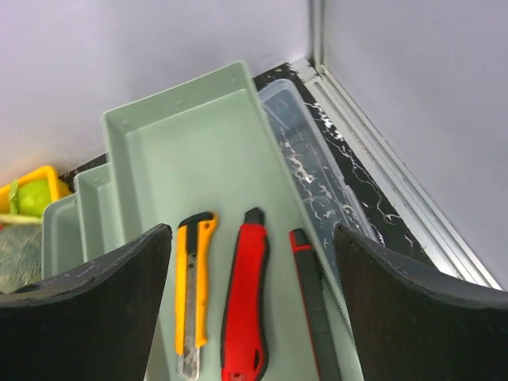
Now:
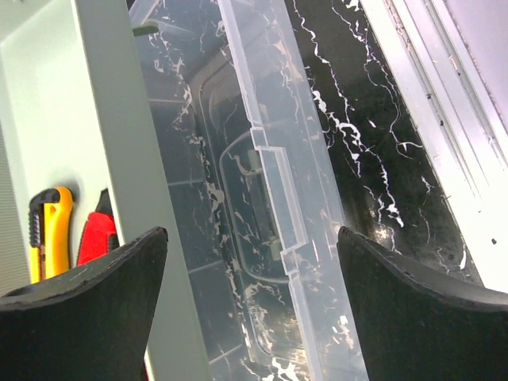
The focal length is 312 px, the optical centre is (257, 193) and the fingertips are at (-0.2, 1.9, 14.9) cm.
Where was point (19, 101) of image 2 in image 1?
[155, 157]
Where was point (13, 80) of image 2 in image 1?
[151, 146]
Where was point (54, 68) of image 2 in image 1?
[196, 138]
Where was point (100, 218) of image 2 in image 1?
[252, 228]
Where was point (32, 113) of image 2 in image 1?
[170, 166]
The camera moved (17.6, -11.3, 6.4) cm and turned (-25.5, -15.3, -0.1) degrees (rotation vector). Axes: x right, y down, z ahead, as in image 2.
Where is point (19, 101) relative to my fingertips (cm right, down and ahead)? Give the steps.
In image 1: (155, 157)
Lens distortion: small
Without the rotation = (155, 157) rotated by (25.5, 15.3, 0.1) degrees = (234, 3)
Disparity in x = 234 - 19 = 215 px
Pixels from centre = 234 - 257 = -23 px
Depth = (focal length × move right - pixels from centre × move ahead) / disparity = (312 × 17.6 - (-23) × 6.4) / 215 = (5491.2 - (-147.2)) / 215 = 5638.4 / 215 = 26.2 cm
Right of the camera ≈ -20.3 cm
Down from the camera ≈ -7.9 cm
Offset = (right, down, depth) - fingertips = (-20.3, -7.9, 26.2) - (-0.2, 1.9, 14.9) = (-20.1, -9.8, 11.3) cm
Is that point where the fingertips would close? no
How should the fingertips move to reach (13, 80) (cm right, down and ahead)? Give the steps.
In image 1: (151, 146)
Lens distortion: small
Without the rotation = (151, 146) rotated by (25.5, 15.3, 0.1) degrees = (229, -11)
Disparity in x = 229 - 13 = 216 px
Pixels from centre = 229 - 257 = -28 px
Depth = (focal length × move right - pixels from centre × move ahead) / disparity = (312 × 17.6 - (-28) × 6.4) / 216 = (5491.2 - (-179.2)) / 216 = 5670.4 / 216 = 26.3 cm
Right of the camera ≈ -20.9 cm
Down from the camera ≈ -9.7 cm
Offset = (right, down, depth) - fingertips = (-20.9, -9.7, 26.3) - (-0.2, 1.9, 14.9) = (-20.7, -11.6, 11.4) cm
Is that point where the fingertips would close? no
